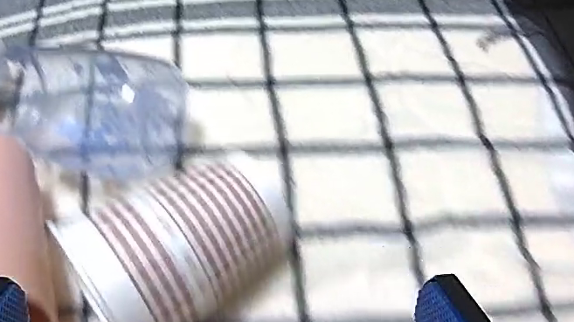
Prompt: Pushing the striped paper cup from its right side in the image, would it travel toward the edge or the middle of the photo? Answer in JSON.
Response: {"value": "the edge"}

Prompt: Would the striped paper cup be right of centre in a horizontally flipped copy of this image? Answer in JSON.
Response: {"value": "yes"}

